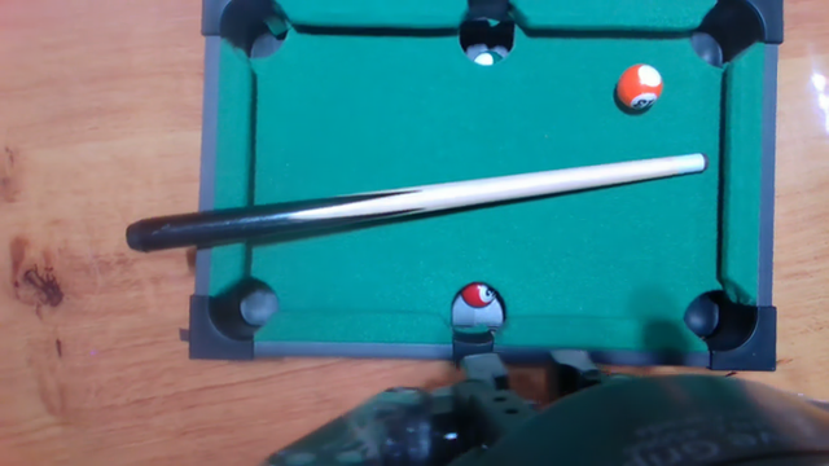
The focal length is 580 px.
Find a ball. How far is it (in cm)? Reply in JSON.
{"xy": [637, 88], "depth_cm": 34.7}
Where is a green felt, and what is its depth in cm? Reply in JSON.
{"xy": [378, 114], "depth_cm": 37.3}
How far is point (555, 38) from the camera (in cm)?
37.0
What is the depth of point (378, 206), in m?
0.345
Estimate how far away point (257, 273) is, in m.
0.371
